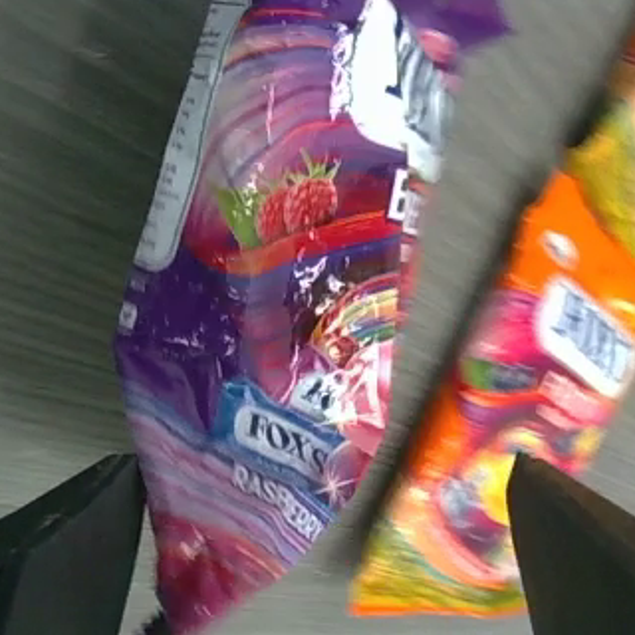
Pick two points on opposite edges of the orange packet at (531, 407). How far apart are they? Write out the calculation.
Physical size ≈ 17.9 cm
Edge pixels: (430, 612), (613, 242)
Apparent size = √((613 - 430)² + (612 - 242)²) = 413 px
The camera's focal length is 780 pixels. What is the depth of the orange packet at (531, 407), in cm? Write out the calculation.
Depth = focal length · physical size / apparent size = 780 · 17.9 / 413 = 33.8 cm
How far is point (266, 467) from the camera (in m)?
0.137
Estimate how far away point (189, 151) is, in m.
0.132
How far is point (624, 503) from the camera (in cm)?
49.3
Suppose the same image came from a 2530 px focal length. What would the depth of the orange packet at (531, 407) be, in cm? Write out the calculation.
Depth = focal length · physical size / apparent size = 2530 · 17.9 / 413 = 109.7 cm
